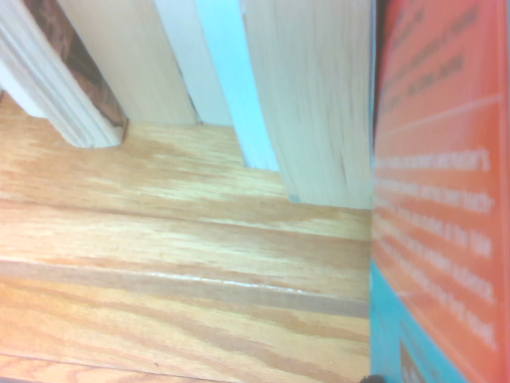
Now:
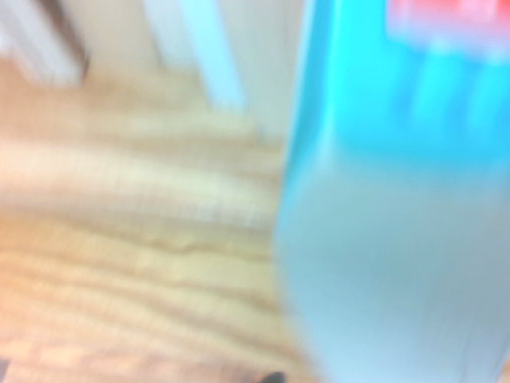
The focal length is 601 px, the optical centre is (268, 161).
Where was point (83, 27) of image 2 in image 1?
[121, 94]
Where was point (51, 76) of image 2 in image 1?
[91, 140]
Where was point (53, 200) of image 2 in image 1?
[97, 267]
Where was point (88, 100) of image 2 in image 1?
[128, 164]
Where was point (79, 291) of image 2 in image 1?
[114, 313]
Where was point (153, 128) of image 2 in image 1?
[192, 191]
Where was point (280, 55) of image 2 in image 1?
[320, 126]
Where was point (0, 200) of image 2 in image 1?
[46, 267]
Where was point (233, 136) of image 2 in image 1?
[271, 197]
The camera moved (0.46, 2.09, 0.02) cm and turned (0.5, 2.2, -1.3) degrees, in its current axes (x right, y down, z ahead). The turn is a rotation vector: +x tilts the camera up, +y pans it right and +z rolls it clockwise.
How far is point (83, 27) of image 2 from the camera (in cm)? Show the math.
Match in image 1: (121, 94)
Lens distortion: small
Corrected for the turn = (121, 94) rotated by (-0.5, -2.2, 1.3) degrees = (98, 95)
Disparity in y = 95 - 27 = 68 px
Pixels from centre = 95 - 161 = -66 px
Depth = (focal length · move down - pixels from centre · move ahead) / disparity = (601 · 2.09 - (-66) · 0.02) / 68 = (1256.09 - (-1.32)) / 68 = 1257.41 / 68 = 18.5 cm
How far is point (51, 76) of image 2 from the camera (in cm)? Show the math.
Match in image 1: (91, 140)
Lens distortion: small
Corrected for the turn = (91, 140) rotated by (-0.5, -2.2, 1.3) degrees = (66, 141)
Disparity in y = 141 - 76 = 65 px
Pixels from centre = 141 - 161 = -20 px
Depth = (focal length · move down - pixels from centre · move ahead) / disparity = (601 · 2.09 - (-20) · 0.02) / 65 = (1256.09 - (-0.4)) / 65 = 1256.49 / 65 = 19.3 cm
